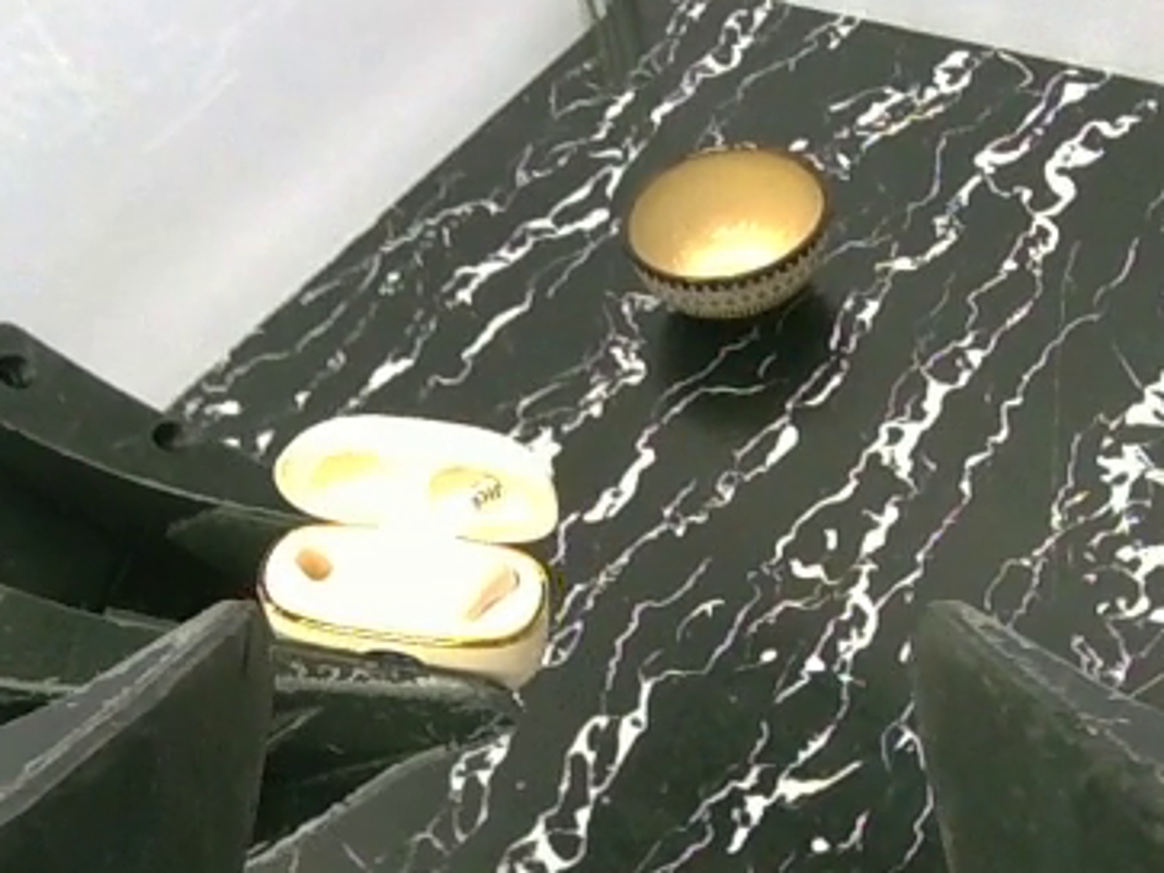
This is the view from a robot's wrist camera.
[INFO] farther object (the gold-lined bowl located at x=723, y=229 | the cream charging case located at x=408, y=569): gold-lined bowl
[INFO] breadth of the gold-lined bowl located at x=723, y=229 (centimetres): 11
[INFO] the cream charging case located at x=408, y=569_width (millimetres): 45
